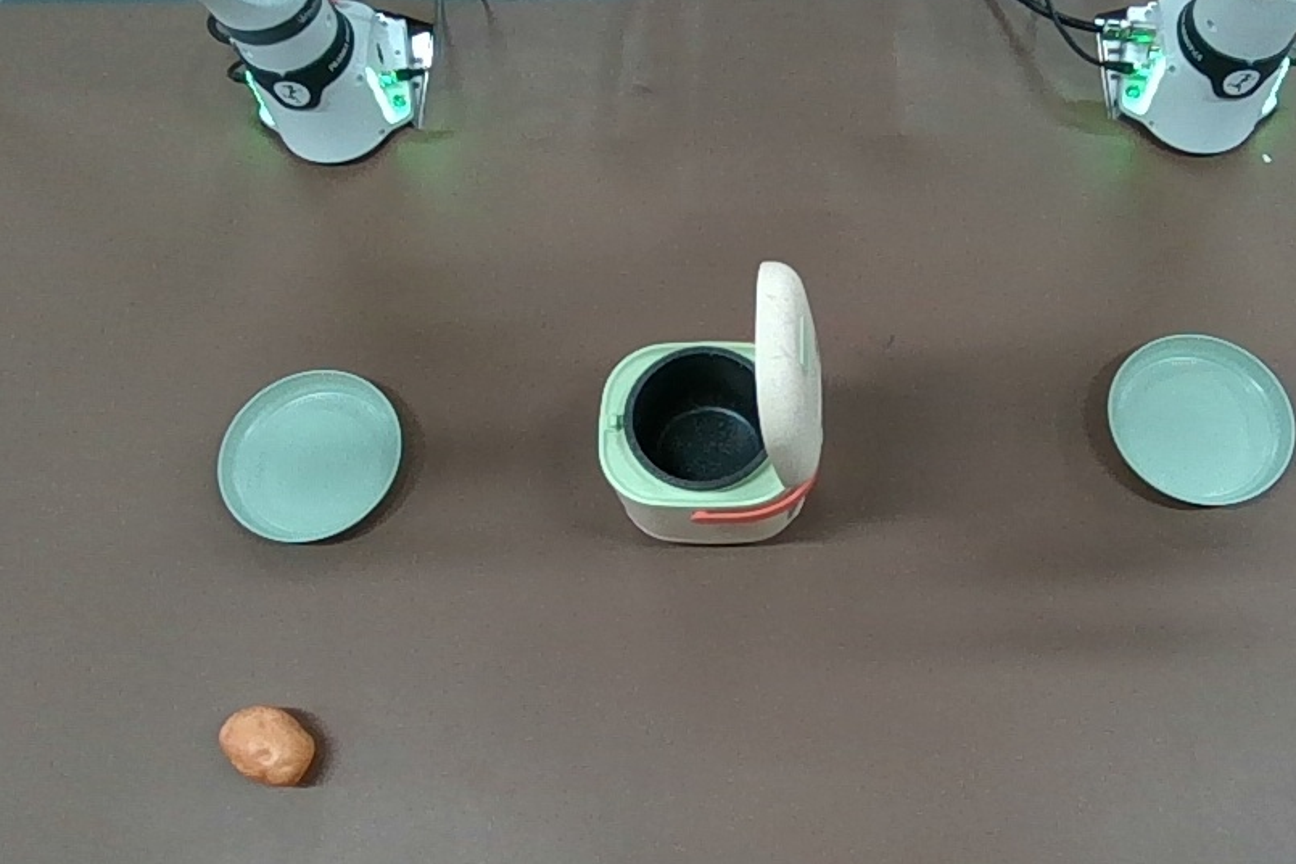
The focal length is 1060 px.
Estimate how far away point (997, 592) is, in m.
1.09
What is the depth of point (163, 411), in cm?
118.7
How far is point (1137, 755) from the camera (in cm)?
102.8
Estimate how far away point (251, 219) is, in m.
1.27
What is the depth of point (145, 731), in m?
1.06
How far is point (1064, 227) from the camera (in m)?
1.25
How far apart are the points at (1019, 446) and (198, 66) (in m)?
1.13
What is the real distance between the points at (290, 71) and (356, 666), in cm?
65.1
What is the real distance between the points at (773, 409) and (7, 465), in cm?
91.7
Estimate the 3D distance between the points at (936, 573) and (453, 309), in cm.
62.4
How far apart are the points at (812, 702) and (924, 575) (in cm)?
17.7
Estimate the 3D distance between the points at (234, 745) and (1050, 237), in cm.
101.9
